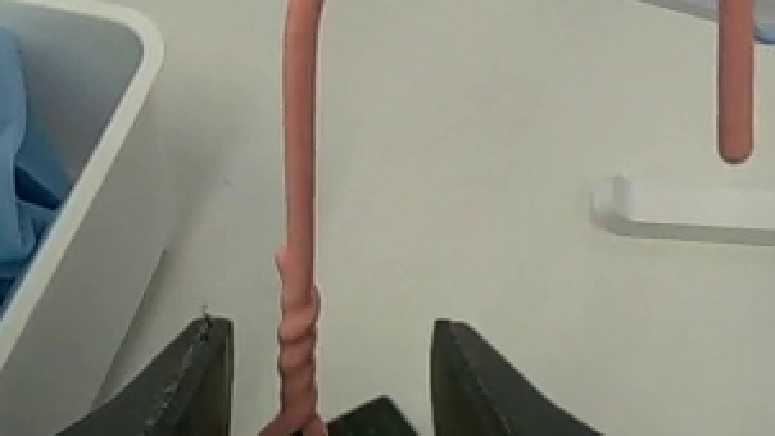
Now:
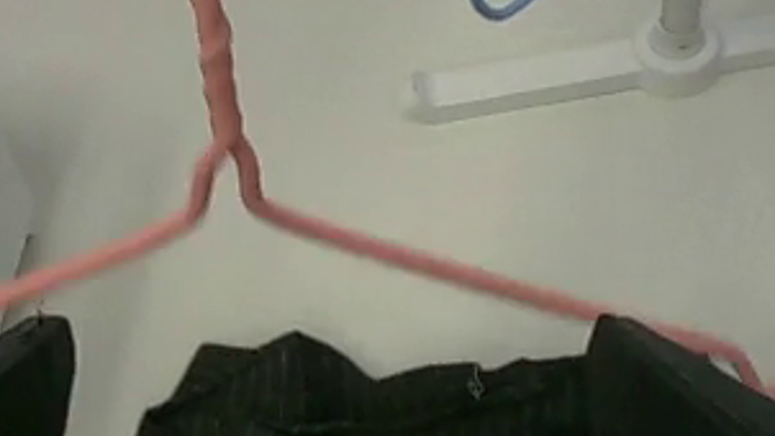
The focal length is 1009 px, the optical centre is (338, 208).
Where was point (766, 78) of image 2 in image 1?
out of view
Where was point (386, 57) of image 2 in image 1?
[578, 145]
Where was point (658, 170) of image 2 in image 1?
out of view
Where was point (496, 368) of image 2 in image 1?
out of view
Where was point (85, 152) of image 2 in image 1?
[235, 171]
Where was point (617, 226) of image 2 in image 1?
out of view
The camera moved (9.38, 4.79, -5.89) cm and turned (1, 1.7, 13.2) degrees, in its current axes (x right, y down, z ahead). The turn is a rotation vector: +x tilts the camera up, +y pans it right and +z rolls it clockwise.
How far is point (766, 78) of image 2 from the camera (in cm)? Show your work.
Same point in image 1: out of view, so can't triangulate
Depth ≈ 66.7 cm
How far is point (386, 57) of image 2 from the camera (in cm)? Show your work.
Same point in image 1: (578, 145)
Lens distortion: small
With the camera's turn undone = (578, 145) rotated by (-1, -1.7, -13.2) degrees = (528, 114)
Disparity in x = 528 - 386 = 142 px
Pixels from centre = 528 - 338 = 190 px
Depth = (focal length × move right - pixels from centre × move ahead) / disparity = (1009 × 9.38 - 190 × (-5.89)) / 142 = (9464.42 - (-1119.1)) / 142 = 10583.52 / 142 = 74.5 cm
